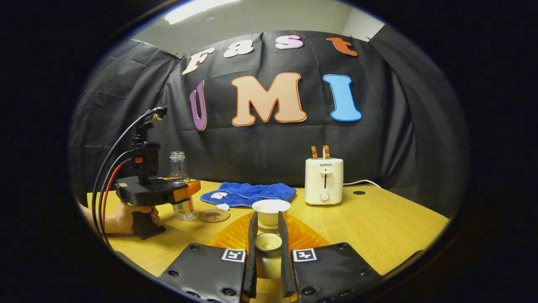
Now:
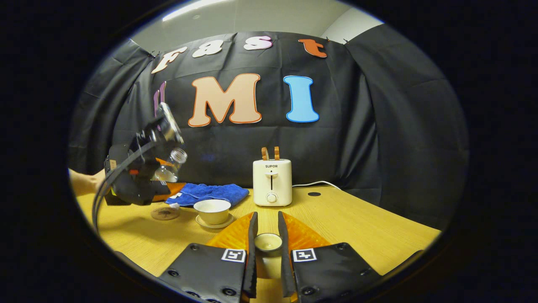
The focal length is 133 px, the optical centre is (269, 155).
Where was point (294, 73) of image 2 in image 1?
[331, 71]
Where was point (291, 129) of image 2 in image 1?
[336, 128]
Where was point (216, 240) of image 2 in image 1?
on the gripper
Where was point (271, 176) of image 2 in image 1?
[325, 174]
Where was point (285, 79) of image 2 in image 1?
[324, 78]
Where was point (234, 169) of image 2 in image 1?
[281, 168]
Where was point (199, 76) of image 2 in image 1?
[237, 76]
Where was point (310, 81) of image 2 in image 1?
[348, 79]
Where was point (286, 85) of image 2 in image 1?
[326, 83]
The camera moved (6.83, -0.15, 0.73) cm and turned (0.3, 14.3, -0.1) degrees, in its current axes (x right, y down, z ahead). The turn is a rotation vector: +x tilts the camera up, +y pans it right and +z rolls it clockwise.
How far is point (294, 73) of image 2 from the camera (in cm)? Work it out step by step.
Same point in image 1: (331, 71)
Lens distortion: too large to triangulate
Estimated depth ≈ 62.0 cm
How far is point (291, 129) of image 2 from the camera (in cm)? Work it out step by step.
Same point in image 1: (336, 128)
Lens distortion: too large to triangulate
Estimated depth ≈ 63.7 cm
